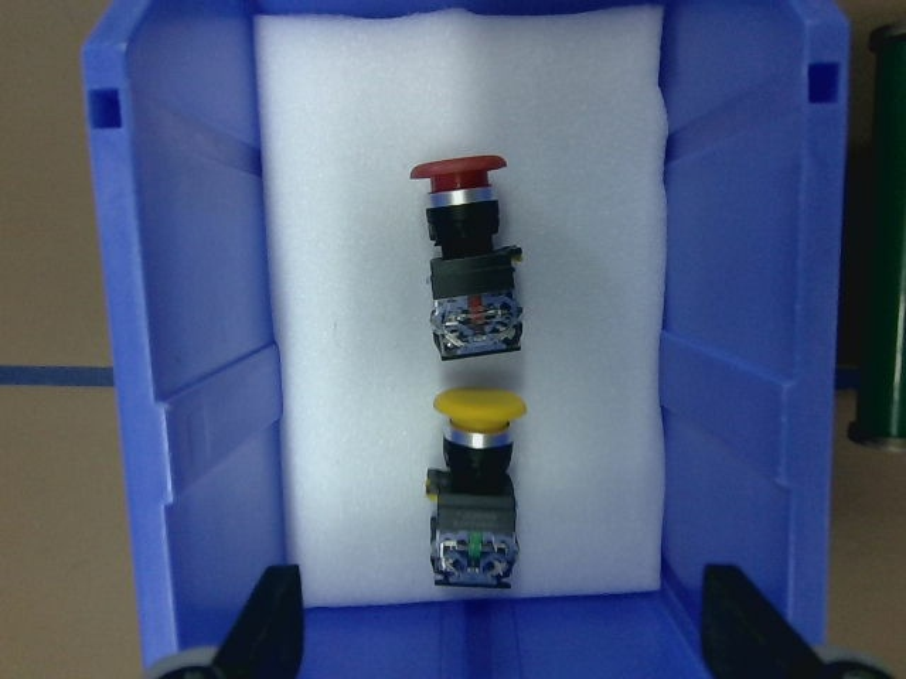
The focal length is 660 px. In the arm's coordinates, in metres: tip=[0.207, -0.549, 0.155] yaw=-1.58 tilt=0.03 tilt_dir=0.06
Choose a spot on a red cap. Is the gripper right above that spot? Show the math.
Red cap: pixel (457, 173)
Spot straight below the gripper: (490, 460)
Offset right in the image ≈ -0.011 m
Offset up in the image ≈ 0.114 m
Image right, in the arm's axes = (cos(yaw), sin(yaw)) = (cos(-1.58), sin(-1.58)) = (-0.009, -1.000)
Image up, in the arm's axes = (-sin(yaw), cos(yaw)) = (1.000, -0.009)
Move = offset right × image right + offset up × image up = -0.011 × (-0.009, -1.000) + 0.114 × (1.000, -0.009) = (0.114, 0.010) m
Goal = tip + move = (0.207, -0.549) + (0.114, 0.010) = (0.321, -0.539) m
Length of the move = √(0.114² + 0.010²) = 0.114 m
Lined up (within 0.02 m)? 0.114 ≥ 0.02, so no
